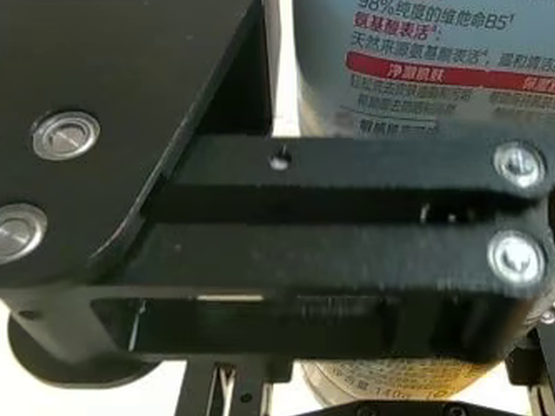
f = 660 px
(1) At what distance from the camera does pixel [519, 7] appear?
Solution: 7.3 cm
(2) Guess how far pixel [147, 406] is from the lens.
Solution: 38.5 cm
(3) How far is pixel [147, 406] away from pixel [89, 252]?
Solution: 33.8 cm
